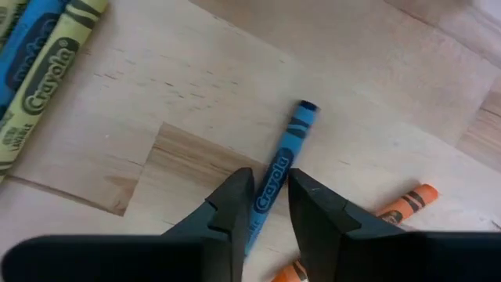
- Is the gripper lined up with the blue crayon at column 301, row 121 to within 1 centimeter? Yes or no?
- no
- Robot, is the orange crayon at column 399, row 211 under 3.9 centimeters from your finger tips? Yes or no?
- no
